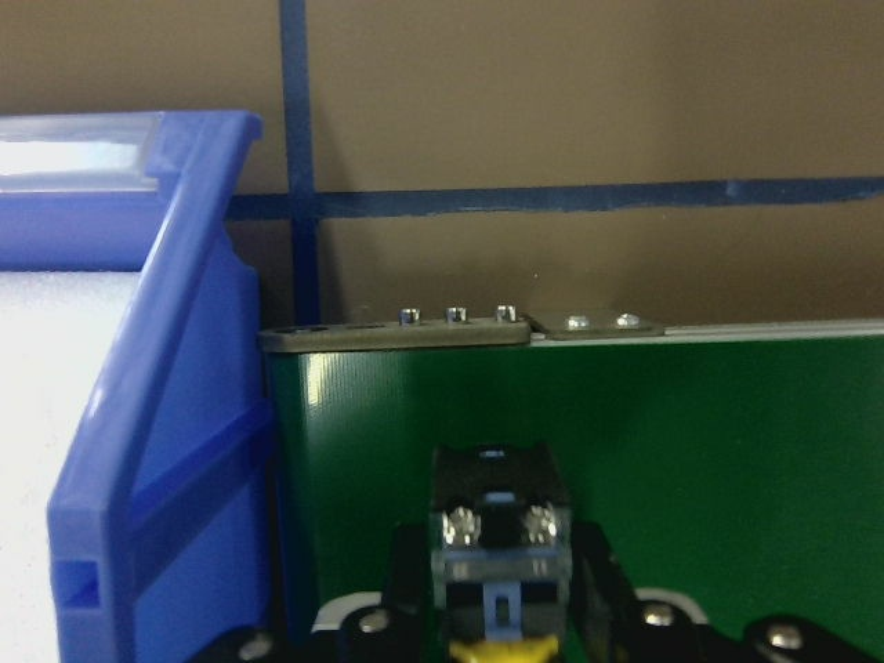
Please report the left/right offset of the bin near (x=158, y=518) from the gripper. Answer in inches. Answer: Roughly 3.0 in left for the bin near (x=158, y=518).
Estimate how far from the lens the bin near (x=158, y=518) is. Answer in inches. Answer: The depth is 5.7 in.
How far is the bin near (x=158, y=518) from the tool's pointing line, up or down, in the wrist camera image, in inches? Answer: Jog 0.7 in up.
